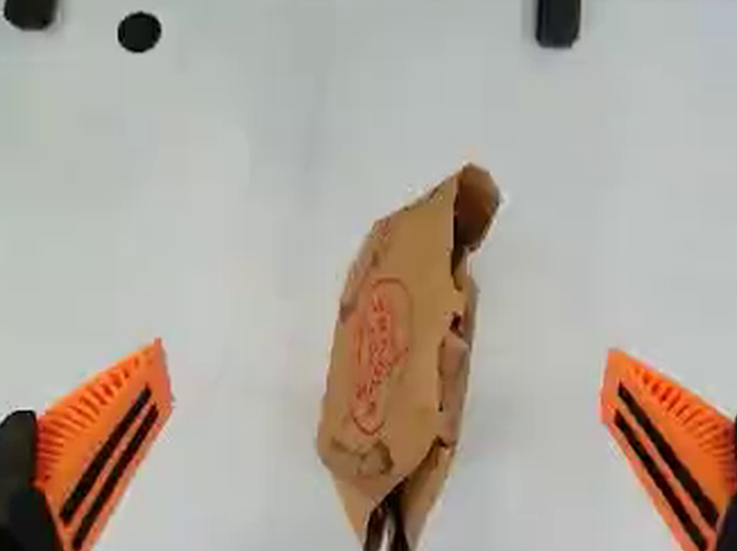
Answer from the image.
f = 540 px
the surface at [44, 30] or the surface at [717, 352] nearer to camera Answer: surface at [717, 352]
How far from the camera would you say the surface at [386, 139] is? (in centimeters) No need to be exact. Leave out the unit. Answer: 86
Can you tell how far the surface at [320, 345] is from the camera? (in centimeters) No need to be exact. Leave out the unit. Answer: 82
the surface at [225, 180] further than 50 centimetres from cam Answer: yep
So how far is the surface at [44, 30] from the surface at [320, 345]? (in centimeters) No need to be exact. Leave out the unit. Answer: 71
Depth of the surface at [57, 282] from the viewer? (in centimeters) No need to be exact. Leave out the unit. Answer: 86
